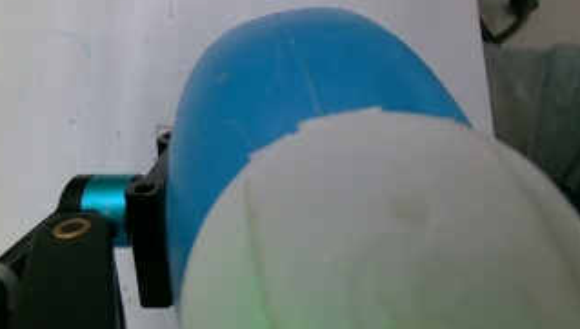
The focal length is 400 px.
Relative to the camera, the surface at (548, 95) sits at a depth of 34.2 cm.
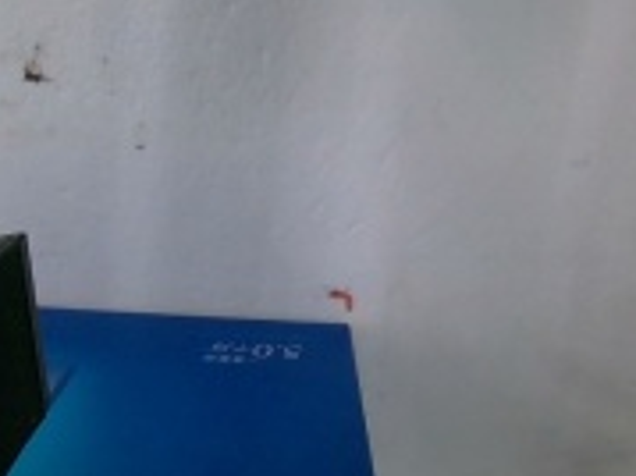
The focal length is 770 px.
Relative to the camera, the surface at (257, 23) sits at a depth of 26.5 cm.
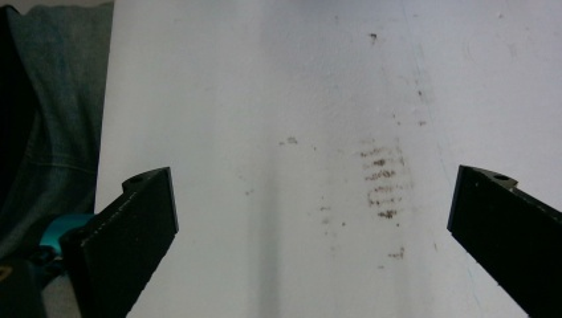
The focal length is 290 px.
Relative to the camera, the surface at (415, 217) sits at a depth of 24.6 cm.
